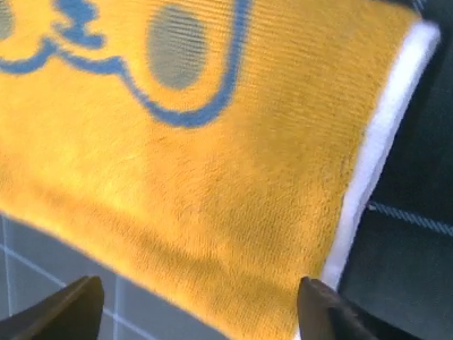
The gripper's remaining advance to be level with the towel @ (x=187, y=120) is 5.8 centimeters.
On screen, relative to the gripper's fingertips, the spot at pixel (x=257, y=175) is higher.
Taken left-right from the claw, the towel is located 0.4 centimeters to the left.
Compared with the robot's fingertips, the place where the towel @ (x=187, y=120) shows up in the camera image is higher.
